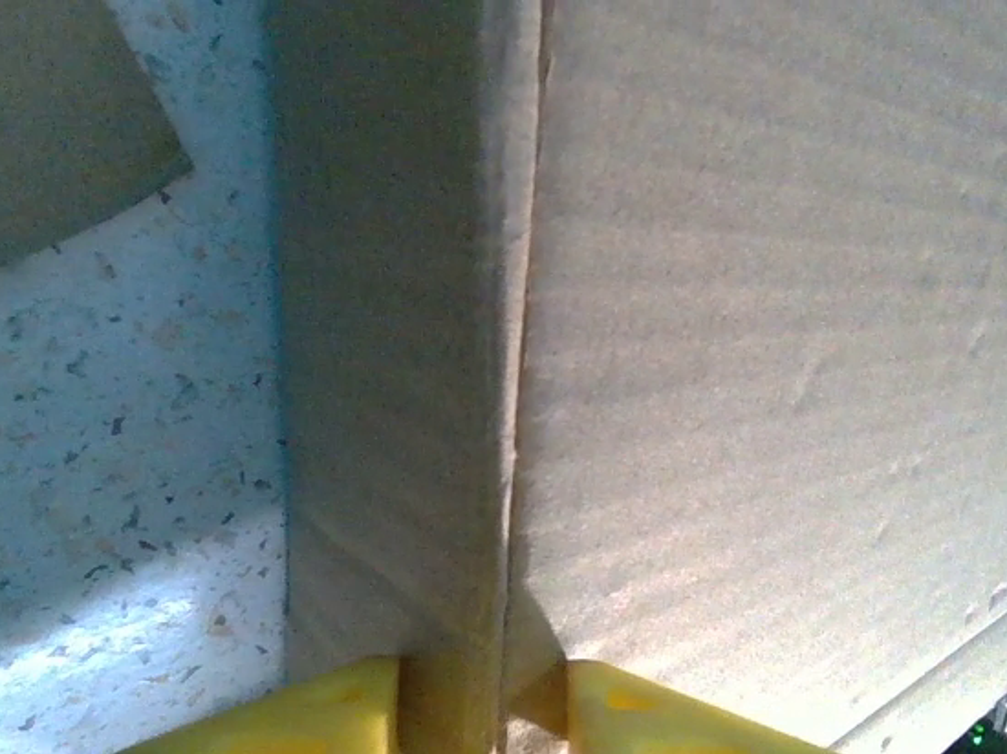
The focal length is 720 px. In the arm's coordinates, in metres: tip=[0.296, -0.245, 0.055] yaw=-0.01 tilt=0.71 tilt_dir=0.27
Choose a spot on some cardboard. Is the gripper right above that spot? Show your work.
Cardboard: at (30, 129)
Spot straight below the gripper: (482, 700)
Gap right in the picture ≈ -0.035 m
Gap up in the picture ≈ 0.071 m
Picture right, in the arm's axes = (cos(yaw), sin(yaw)) = (cos(-0.01), sin(-0.01)) = (1.000, -0.010)
Picture up, in the arm's axes = (-sin(yaw), cos(yaw)) = (0.010, 1.000)
Move = gap right × picture right + gap up × picture up = -0.035 × (1.000, -0.010) + 0.071 × (0.010, 1.000) = (-0.034, 0.071) m
New position = tip + move = (0.296, -0.245) + (-0.034, 0.071) = (0.262, -0.174) m
Distance to move = √((-0.034)² + 0.071²) = 0.079 m
Lined up (within 0.02 m)? 0.079 ≥ 0.02, so no
